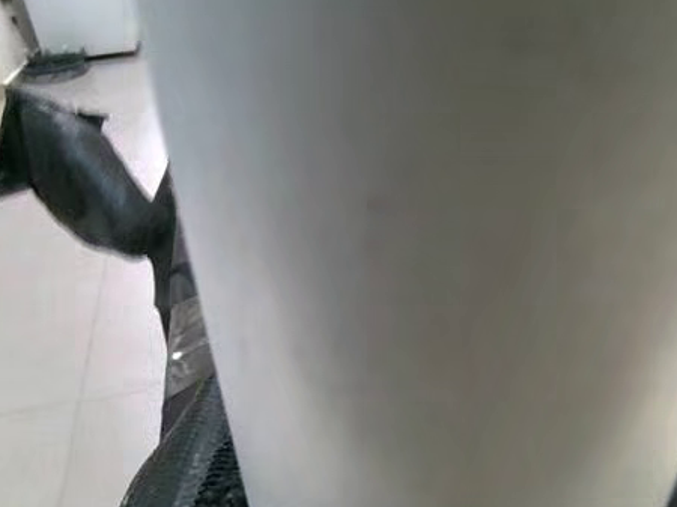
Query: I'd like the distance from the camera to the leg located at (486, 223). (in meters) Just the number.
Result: 0.047
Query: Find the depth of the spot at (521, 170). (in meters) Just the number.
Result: 0.045
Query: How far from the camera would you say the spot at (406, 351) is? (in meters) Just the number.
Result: 0.053
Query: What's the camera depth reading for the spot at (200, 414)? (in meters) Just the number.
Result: 0.073
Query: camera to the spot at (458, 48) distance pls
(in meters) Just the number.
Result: 0.042
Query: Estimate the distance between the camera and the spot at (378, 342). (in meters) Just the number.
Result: 0.053
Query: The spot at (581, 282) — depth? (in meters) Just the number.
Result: 0.048
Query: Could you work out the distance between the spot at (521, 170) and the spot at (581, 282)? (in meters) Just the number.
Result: 0.011
